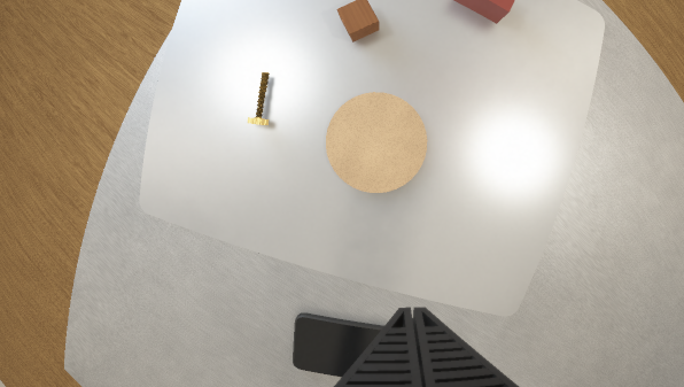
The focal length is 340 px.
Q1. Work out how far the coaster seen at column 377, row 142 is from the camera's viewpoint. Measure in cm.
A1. 29.0 cm

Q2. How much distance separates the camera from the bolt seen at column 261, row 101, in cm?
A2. 28.7 cm

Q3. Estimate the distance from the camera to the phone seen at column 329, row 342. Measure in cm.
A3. 32.6 cm

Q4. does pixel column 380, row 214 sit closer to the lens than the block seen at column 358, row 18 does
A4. nope

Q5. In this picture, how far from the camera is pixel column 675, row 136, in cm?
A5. 24.8 cm

